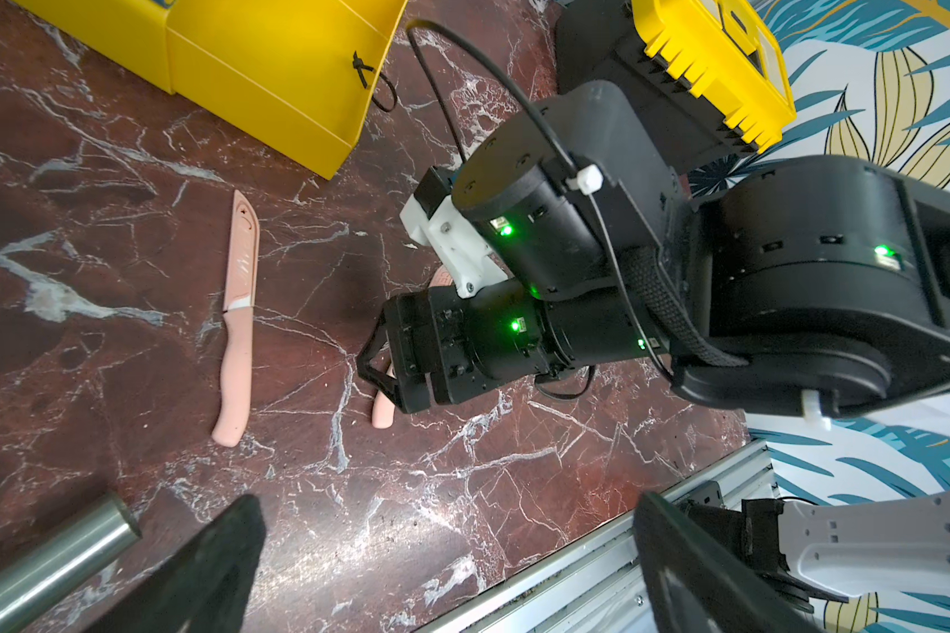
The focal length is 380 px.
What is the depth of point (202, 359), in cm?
25.7
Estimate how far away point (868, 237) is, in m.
0.126
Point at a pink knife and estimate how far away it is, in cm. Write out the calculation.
Position in the image: (235, 380)
Edges: (228, 446), (249, 204)
Size in pixels = sqrt((249 - 228)^2 + (446 - 204)^2) = 243 px
True size: about 16.3 cm
Depth = focal length * true size / size in pixels = 380 * 16.3 / 243 = 25.5 cm
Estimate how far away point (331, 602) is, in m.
0.268
